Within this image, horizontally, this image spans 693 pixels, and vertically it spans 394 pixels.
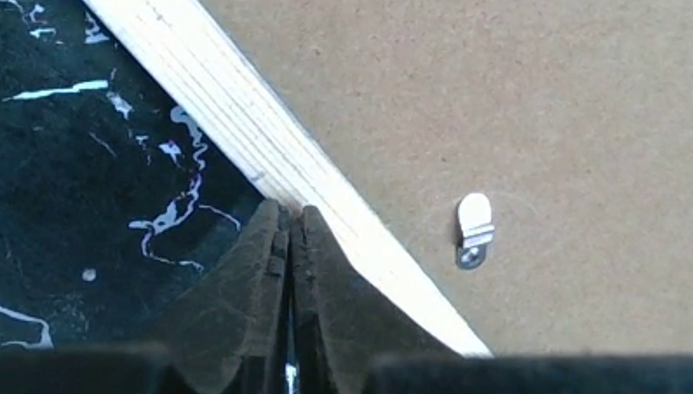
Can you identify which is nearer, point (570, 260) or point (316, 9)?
point (316, 9)

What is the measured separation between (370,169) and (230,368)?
0.10m

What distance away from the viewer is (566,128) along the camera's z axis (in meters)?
0.18

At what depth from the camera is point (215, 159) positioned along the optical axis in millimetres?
160

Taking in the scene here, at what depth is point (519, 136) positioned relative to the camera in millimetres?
179

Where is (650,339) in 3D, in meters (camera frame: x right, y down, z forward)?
(0.091, 0.042, 0.237)

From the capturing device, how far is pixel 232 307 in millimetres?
92

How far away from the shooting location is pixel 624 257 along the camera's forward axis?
21.5cm

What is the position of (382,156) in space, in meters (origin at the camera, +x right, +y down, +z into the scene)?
(0.008, -0.009, 0.167)

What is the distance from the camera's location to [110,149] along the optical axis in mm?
148

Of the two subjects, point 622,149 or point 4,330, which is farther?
point 622,149

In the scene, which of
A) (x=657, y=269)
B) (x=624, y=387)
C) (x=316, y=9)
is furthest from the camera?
(x=657, y=269)

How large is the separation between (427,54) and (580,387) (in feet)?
0.43

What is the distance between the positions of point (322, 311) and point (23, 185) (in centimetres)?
8.0

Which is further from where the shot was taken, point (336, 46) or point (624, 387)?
point (336, 46)

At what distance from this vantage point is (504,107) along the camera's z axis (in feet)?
0.57

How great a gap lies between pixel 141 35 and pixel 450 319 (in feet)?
0.34

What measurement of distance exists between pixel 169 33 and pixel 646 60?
119 mm

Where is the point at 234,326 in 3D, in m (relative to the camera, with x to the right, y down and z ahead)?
(-0.013, 0.014, 0.086)

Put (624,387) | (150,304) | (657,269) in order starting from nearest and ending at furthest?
(624,387)
(150,304)
(657,269)

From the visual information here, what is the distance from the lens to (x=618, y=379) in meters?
0.04

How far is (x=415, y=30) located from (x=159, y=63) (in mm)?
55

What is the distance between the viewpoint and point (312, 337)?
85 millimetres
